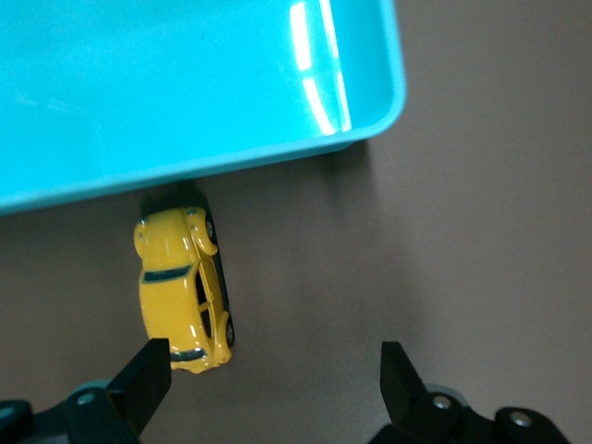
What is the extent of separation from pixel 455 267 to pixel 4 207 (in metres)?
0.234

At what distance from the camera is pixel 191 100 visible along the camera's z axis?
228mm

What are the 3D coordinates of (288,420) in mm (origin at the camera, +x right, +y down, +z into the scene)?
(-7, 132, 243)

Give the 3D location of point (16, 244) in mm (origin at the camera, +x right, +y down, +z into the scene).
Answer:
(-196, 13, 246)

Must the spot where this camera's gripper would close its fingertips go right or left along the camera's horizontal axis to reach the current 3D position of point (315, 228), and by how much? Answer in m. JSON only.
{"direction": "right", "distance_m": 0.021}

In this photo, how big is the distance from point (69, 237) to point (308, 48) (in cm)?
20.1

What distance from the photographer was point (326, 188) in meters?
0.226

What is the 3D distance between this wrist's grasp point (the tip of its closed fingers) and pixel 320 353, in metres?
0.080

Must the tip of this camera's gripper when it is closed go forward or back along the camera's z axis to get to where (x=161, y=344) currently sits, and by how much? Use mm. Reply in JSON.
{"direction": "back", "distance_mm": 20}

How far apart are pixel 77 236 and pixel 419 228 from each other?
227 mm

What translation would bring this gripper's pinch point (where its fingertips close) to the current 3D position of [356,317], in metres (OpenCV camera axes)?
(0.048, -0.003, 0.068)

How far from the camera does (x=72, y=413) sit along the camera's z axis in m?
0.099

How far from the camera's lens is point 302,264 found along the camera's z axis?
9.16 inches

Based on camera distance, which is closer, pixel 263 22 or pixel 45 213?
pixel 263 22

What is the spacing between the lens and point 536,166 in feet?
0.706

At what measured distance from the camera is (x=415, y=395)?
4.45 inches

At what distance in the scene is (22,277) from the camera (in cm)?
24.8

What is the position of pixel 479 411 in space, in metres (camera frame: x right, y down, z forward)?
(0.118, 0.121, 0.231)

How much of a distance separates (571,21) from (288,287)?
0.230 metres

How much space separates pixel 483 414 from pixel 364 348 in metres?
0.088

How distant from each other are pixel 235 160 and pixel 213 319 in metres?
0.124

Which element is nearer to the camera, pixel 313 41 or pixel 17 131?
pixel 313 41

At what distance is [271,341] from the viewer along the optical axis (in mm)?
239

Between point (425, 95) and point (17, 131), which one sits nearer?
point (425, 95)

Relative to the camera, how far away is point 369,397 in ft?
0.775
